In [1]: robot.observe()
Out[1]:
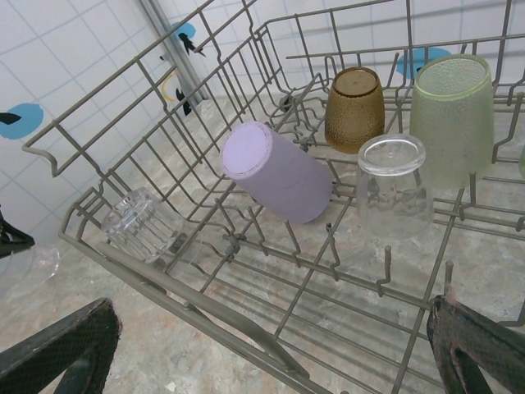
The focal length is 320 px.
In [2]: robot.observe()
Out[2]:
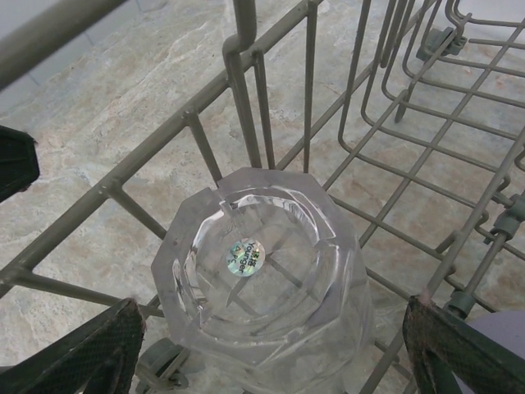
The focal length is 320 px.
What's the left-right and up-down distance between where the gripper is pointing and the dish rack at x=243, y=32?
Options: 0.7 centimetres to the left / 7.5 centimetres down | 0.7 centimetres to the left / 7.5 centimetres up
0.7 centimetres to the left / 7.5 centimetres up

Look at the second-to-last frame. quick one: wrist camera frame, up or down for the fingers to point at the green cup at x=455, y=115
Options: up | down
up

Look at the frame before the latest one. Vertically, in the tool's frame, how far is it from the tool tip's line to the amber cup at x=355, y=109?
0.7 centimetres up

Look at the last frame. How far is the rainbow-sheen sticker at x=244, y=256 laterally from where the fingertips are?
0.9 centimetres to the left

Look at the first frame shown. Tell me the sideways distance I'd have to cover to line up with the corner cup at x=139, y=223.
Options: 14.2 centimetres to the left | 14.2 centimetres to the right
14.2 centimetres to the left

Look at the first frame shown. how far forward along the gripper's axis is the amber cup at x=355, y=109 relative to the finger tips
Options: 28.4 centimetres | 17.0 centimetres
28.4 centimetres

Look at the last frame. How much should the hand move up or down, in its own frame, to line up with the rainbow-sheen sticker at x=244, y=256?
1.0 centimetres up

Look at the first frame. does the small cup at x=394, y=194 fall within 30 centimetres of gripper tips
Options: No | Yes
Yes

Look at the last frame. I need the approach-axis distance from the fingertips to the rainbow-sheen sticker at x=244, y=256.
1.5 centimetres

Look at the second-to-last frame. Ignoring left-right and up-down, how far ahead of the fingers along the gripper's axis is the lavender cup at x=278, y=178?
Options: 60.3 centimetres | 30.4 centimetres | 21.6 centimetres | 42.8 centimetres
21.6 centimetres

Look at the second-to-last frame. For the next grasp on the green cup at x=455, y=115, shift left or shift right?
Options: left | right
right

